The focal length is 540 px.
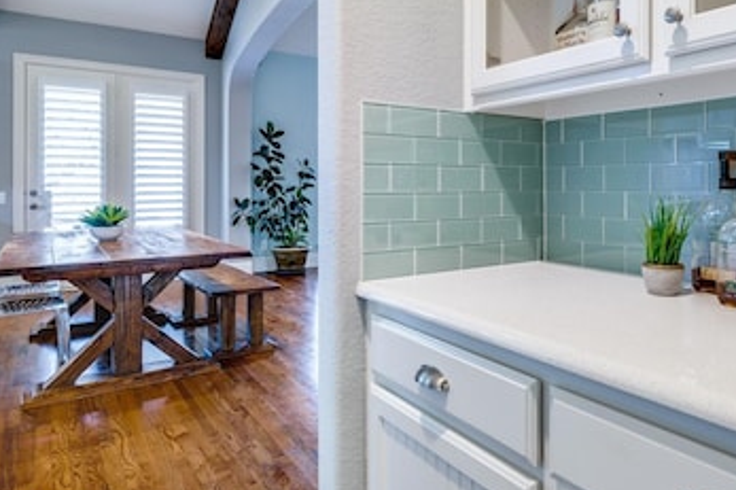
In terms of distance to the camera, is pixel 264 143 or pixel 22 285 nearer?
pixel 22 285

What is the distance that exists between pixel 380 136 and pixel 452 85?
260 millimetres

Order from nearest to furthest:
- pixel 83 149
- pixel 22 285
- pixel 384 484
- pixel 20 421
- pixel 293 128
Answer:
pixel 384 484
pixel 20 421
pixel 22 285
pixel 83 149
pixel 293 128

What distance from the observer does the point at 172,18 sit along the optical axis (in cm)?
589

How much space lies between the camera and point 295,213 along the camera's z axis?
677cm

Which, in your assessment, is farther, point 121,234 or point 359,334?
point 121,234

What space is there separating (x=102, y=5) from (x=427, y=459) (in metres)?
5.91

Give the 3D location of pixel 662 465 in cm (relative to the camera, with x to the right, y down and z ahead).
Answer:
(35, 26, 61)

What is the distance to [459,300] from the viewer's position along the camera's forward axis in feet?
3.46

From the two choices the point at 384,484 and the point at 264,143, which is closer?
the point at 384,484

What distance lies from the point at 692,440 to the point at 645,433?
59 millimetres

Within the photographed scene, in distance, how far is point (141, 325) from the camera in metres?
3.40

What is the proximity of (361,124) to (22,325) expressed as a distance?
173 inches

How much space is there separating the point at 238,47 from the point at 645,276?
531 cm

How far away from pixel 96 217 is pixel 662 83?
3.77 metres

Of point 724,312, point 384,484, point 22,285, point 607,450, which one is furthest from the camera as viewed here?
point 22,285

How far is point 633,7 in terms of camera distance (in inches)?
34.8

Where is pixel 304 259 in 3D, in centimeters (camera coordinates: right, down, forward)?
(-68, 14, 676)

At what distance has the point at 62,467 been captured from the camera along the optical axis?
2.43 meters

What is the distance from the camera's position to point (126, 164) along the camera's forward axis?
5.98m

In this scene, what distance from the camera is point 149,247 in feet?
11.9

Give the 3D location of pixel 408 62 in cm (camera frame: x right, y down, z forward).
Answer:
(11, -45, 128)

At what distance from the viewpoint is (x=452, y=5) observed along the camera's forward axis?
132cm
